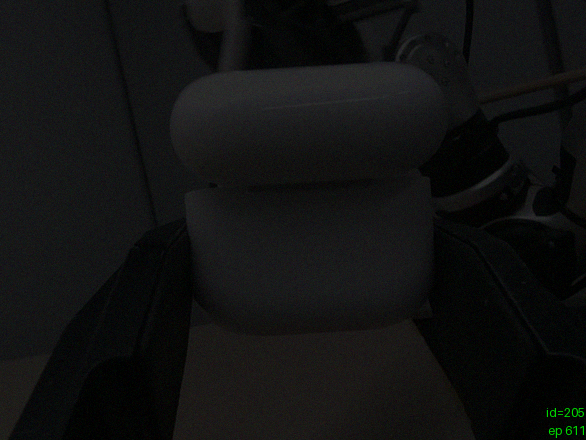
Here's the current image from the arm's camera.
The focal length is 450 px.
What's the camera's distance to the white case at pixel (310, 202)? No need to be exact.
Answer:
9 cm
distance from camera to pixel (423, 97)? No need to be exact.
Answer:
8 cm
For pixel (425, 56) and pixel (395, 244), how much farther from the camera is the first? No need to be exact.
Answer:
21 cm
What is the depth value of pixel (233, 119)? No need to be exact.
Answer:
7 cm
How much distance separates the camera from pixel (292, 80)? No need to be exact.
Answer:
8 cm
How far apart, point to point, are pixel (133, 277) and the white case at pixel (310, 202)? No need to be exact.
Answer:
4 cm
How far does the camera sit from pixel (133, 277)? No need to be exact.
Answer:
7 cm
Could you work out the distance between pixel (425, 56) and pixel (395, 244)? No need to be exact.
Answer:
24 cm
